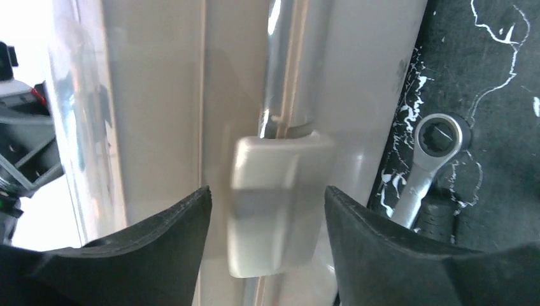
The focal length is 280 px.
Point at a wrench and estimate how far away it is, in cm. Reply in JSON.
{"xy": [443, 131], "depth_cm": 18.3}
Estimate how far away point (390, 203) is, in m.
0.232
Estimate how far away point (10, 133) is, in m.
0.241
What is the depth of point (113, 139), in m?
0.134
